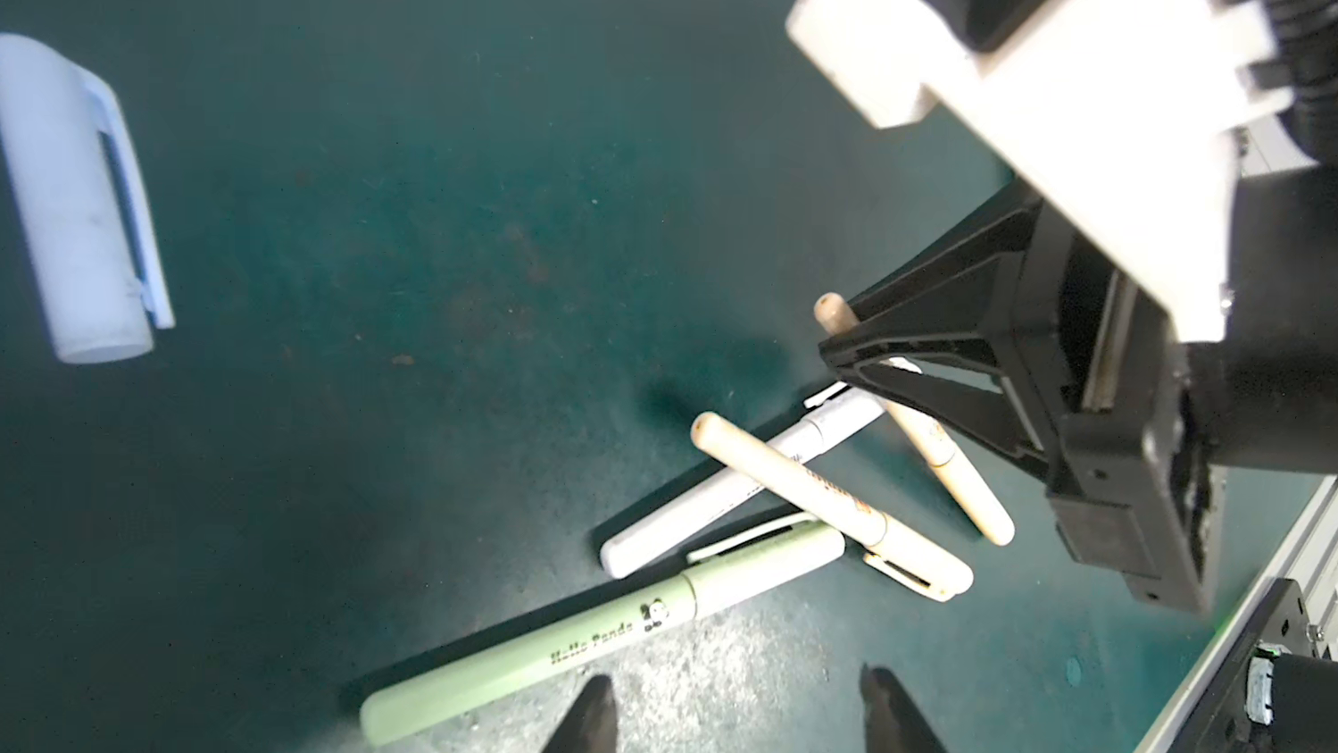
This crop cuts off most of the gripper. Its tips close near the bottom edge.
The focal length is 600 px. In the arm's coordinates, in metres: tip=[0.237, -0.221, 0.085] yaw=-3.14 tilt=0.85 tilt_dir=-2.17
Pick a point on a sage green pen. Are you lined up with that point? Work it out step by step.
Sage green pen: pixel (539, 653)
Spot straight below the gripper: (580, 636)
Error right in the image ~ -0.009 m
Error up in the image ~ -0.002 m
Image right, in the arm's axes = (cos(yaw), sin(yaw)) = (cos(-3.14), sin(-3.14)) = (-1.000, -0.002)
Image up, in the arm's axes = (-sin(yaw), cos(yaw)) = (0.002, -1.000)
Move = error right * image right + error up * image up = -0.009 * (-1.000, -0.002) + (-0.002) * (0.002, -1.000) = (0.009, 0.002) m
New position = tip + move = (0.237, -0.221) + (0.009, 0.002) = (0.246, -0.219) m
Distance to move = sqrt(0.009**2 + 0.002**2) = 0.009 m
Lined up (within 0.02 m)? 0.009 < 0.02, so yes
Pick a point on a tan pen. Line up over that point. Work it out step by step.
Tan pen: pixel (827, 502)
Spot straight below the gripper: (580, 636)
Error right in the image ~ 0.075 m
Error up in the image ~ 0.031 m
Image right, in the arm's axes = (cos(yaw), sin(yaw)) = (cos(-3.14), sin(-3.14)) = (-1.000, -0.002)
Image up, in the arm's axes = (-sin(yaw), cos(yaw)) = (0.002, -1.000)
Move = error right * image right + error up * image up = 0.075 * (-1.000, -0.002) + 0.031 * (0.002, -1.000) = (-0.075, -0.031) m
New position = tip + move = (0.237, -0.221) + (-0.075, -0.031) = (0.162, -0.252) m
Distance to move = sqrt((-0.075)**2 + (-0.031)**2) = 0.081 m
Lined up already (within 0.02 m)? 0.081 >= 0.02, so no
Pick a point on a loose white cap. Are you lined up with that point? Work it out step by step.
Loose white cap: pixel (78, 196)
Spot straight below the gripper: (580, 636)
Error right in the image ~ -0.102 m
Error up in the image ~ 0.085 m
Image right, in the arm's axes = (cos(yaw), sin(yaw)) = (cos(-3.14), sin(-3.14)) = (-1.000, -0.002)
Image up, in the arm's axes = (-sin(yaw), cos(yaw)) = (0.002, -1.000)
Move = error right * image right + error up * image up = -0.102 * (-1.000, -0.002) + 0.085 * (0.002, -1.000) = (0.102, -0.085) m
New position = tip + move = (0.237, -0.221) + (0.102, -0.085) = (0.339, -0.306) m
Distance to move = sqrt(0.102**2 + (-0.085)**2) = 0.133 m
Lined up (within 0.02 m)? 0.133 >= 0.02, so no
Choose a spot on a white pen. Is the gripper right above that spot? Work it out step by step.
White pen: pixel (725, 495)
Spot straight below the gripper: (580, 636)
Error right in the image ~ 0.044 m
Error up in the image ~ 0.033 m
Image right, in the arm's axes = (cos(yaw), sin(yaw)) = (cos(-3.14), sin(-3.14)) = (-1.000, -0.002)
Image up, in the arm's axes = (-sin(yaw), cos(yaw)) = (0.002, -1.000)
Move = error right * image right + error up * image up = 0.044 * (-1.000, -0.002) + 0.033 * (0.002, -1.000) = (-0.044, -0.033) m
New position = tip + move = (0.237, -0.221) + (-0.044, -0.033) = (0.193, -0.254) m
Distance to move = sqrt((-0.044)**2 + (-0.033)**2) = 0.055 m
Lined up (within 0.02 m)? 0.055 >= 0.02, so no
